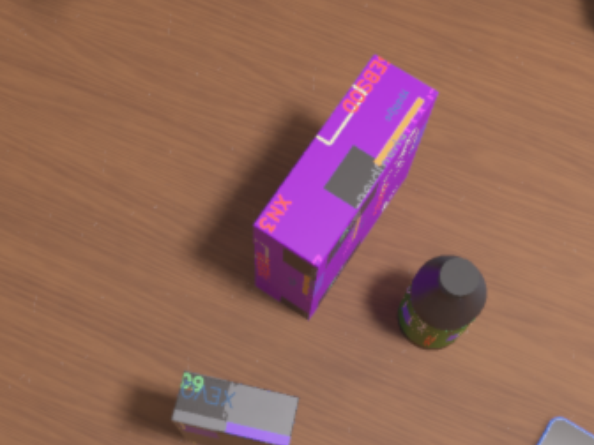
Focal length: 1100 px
Quick check: how far is point (412, 212) from the box located at (340, 186)? Reply in plain English.
Estimated: 22.3 cm.

What's the distance from my viewpoint to the box located at (340, 186)? Reply in plain English.
I'd say 83.6 cm.

Which one is deeper in the image, point (273, 394) or point (479, 152)? Reply in plain English.
That's point (479, 152).

Determine the distance from point (273, 394) to the bottle located at (441, 302). Reply in plain English.
16.0 cm or so.

depth of the bottle located at (441, 302)
Reply in plain English.
Roughly 88.4 cm.

How far apart are point (168, 271) and point (347, 239) in real space, point to point? Reply in plain English.
About 20.9 cm apart.

Find the real distance, not the image one, between point (301, 389) and point (479, 152). Reply in plain English.
approx 28.4 cm

